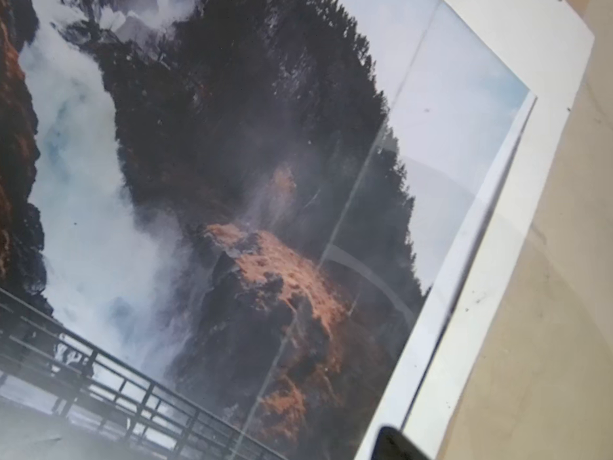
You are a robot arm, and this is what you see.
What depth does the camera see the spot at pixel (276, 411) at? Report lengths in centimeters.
Around 19.0cm.
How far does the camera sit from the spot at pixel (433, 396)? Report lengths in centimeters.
The spot at pixel (433, 396) sits about 24.2cm away.
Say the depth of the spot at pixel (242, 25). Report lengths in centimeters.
16.2cm from the camera.
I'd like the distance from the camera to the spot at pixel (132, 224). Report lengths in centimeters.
Roughly 14.4cm from the viewpoint.
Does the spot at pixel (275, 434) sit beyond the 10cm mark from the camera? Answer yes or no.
Yes
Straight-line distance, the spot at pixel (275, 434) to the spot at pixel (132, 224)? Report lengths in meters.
Approximately 0.103m.
